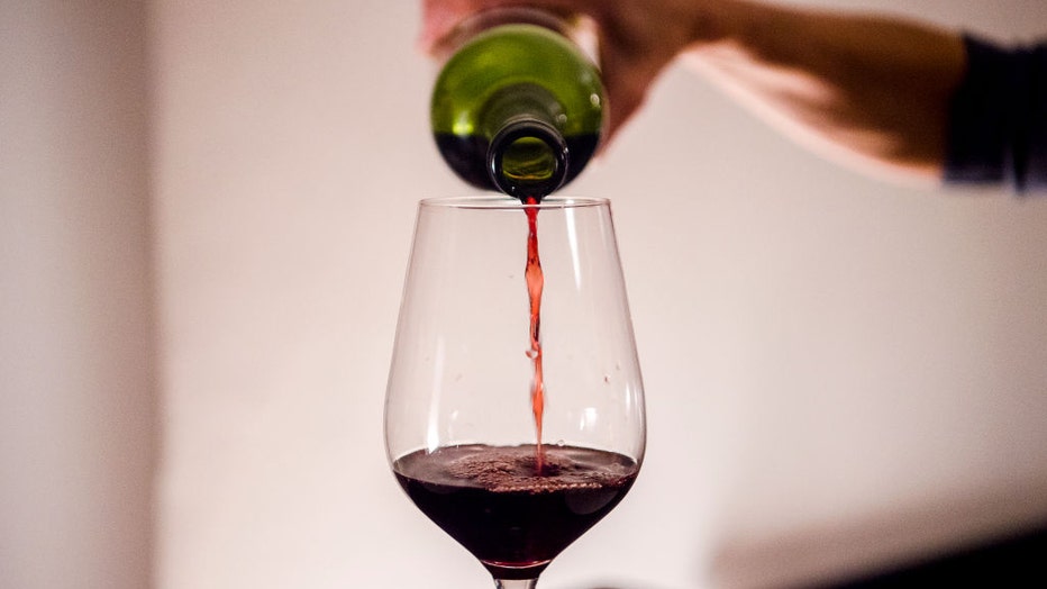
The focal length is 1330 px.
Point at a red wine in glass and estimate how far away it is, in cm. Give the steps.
Pixel: (515, 498)
Edges: (407, 494), (620, 498)
Size in the image = √((620 − 407)² + (498 − 494)²) = 213 px
Actual size ≈ 7.5 cm
Distance = focal length × actual size / size in the image = 1330 × 7.5 / 213 = 46.8 cm
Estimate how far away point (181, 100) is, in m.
0.585
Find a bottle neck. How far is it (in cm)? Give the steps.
Pixel: (525, 141)
Edges: (517, 83), (535, 199)
Size in the image = √((535 − 517)² + (199 − 83)²) = 117 px
Actual size ≈ 4.4 cm
Distance = focal length × actual size / size in the image = 1330 × 4.4 / 117 = 50.0 cm
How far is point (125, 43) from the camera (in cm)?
56.3
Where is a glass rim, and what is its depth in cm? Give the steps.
Pixel: (512, 201)
Edges: (418, 204), (609, 201)
Size in the image = √((609 − 418)² + (204 − 201)²) = 191 px
Actual size ≈ 7.0 cm
Distance = focal length × actual size / size in the image = 1330 × 7.0 / 191 = 48.7 cm
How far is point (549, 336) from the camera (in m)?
0.481
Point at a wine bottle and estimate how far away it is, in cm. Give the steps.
Pixel: (518, 107)
Edges: (511, 195), (525, 15)
Size in the image = √((525 − 511)² + (195 − 15)²) = 181 px
Actual size ≈ 7.3 cm
Distance = focal length × actual size / size in the image = 1330 × 7.3 / 181 = 53.6 cm
